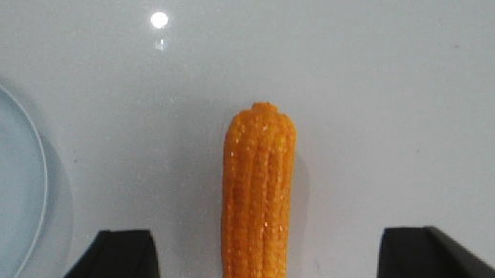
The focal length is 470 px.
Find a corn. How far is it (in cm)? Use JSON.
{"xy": [261, 136], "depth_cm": 28.7}
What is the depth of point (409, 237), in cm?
10.6
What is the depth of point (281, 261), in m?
0.280
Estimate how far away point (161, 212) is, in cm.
32.1
